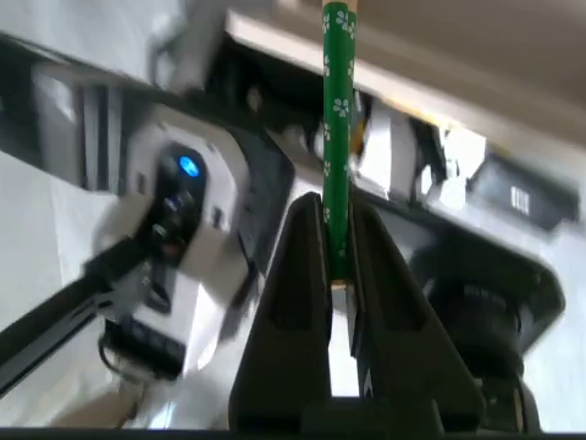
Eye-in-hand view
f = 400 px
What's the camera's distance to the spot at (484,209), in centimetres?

Looks like 81.7 cm.

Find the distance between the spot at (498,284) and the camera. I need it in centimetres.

About 36.6 cm from the camera.

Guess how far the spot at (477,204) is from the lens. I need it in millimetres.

Approximately 821 mm.

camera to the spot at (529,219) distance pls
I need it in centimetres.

The camera is 77.4 cm from the spot at (529,219).

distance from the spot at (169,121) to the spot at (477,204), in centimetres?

Best guess: 65.4 cm.

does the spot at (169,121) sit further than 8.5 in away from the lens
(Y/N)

Y.

